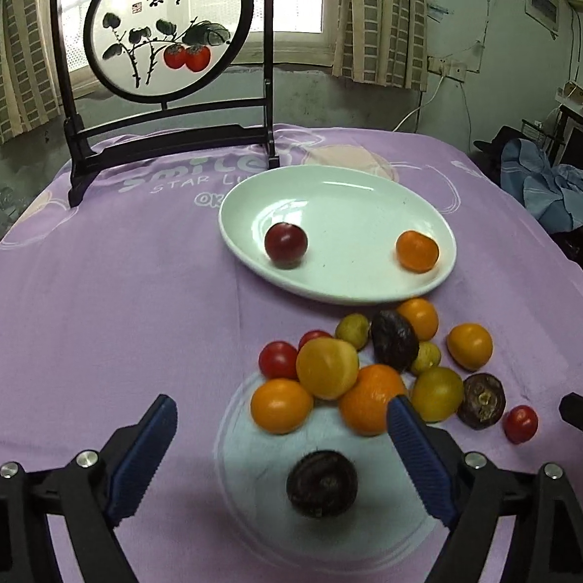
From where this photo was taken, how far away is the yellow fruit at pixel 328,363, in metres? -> It's 0.172 m away.
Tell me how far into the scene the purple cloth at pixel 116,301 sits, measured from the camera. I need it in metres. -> The purple cloth at pixel 116,301 sits about 0.260 m away.
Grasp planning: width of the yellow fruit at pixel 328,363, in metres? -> Looks like 0.037 m.
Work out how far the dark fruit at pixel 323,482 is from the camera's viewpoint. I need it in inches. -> The camera is 6.0 in from the dark fruit at pixel 323,482.
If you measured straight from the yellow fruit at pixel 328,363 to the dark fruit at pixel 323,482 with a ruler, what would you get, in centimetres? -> About 7.0 cm.
